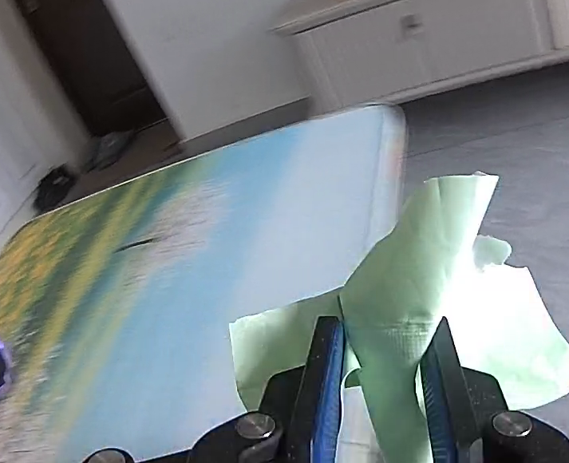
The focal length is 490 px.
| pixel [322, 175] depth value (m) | 0.370 |
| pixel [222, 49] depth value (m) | 1.508 |
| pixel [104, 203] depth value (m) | 0.557 |
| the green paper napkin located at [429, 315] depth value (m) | 0.106 |
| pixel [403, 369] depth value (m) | 0.106 |
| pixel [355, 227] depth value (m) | 0.305 |
